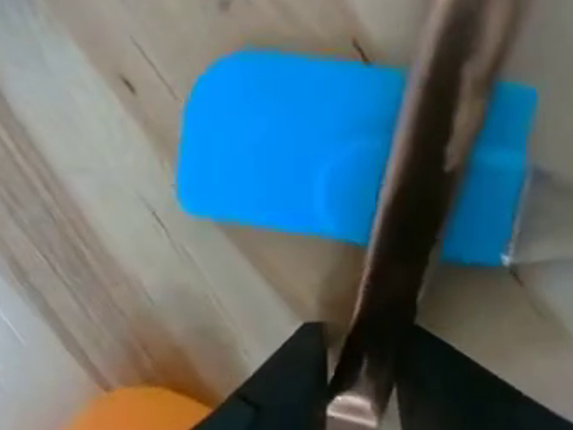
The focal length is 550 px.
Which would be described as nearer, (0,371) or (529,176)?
(529,176)

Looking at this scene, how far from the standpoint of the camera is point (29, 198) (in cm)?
11.2

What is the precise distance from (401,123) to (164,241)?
51 millimetres

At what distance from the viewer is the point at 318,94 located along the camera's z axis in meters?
0.097

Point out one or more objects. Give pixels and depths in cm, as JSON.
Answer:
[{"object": "slim copper-coloured metal utensil", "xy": [418, 195], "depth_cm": 9.6}]

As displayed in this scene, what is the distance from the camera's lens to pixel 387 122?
0.096 m

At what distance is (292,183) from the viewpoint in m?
0.101

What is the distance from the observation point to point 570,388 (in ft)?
0.360

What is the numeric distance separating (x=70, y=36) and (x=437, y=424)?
9.1cm

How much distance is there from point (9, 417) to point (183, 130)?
0.078 metres

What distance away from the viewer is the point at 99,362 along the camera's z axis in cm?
11.9

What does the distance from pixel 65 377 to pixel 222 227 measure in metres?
0.050

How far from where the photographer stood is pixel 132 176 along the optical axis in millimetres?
109

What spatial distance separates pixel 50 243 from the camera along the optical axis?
4.49 inches

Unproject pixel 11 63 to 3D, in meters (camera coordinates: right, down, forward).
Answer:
(-0.051, -0.028, 0.106)

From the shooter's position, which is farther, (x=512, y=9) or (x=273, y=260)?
(x=273, y=260)

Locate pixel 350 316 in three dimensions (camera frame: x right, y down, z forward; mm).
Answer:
(13, 21, 111)
